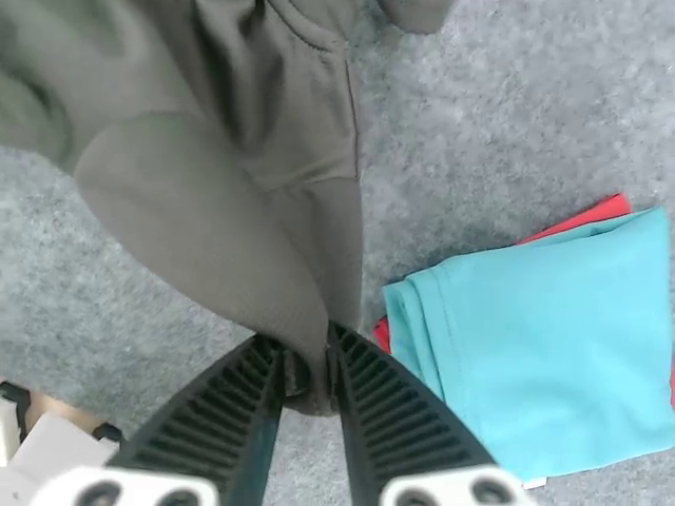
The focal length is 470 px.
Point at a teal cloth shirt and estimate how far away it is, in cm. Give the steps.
Location: (540, 337)
Endpoints: (520, 246), (574, 471)
Size in pixels = sqrt((574 - 520)^2 + (471 - 246)^2) = 231 px
Real size ≈ 13.6 cm
Distance = focal length * real size / size in pixels = 470 * 13.6 / 231 = 27.7 cm
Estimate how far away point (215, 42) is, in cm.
20.6
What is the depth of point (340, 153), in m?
0.229
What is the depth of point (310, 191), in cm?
22.6
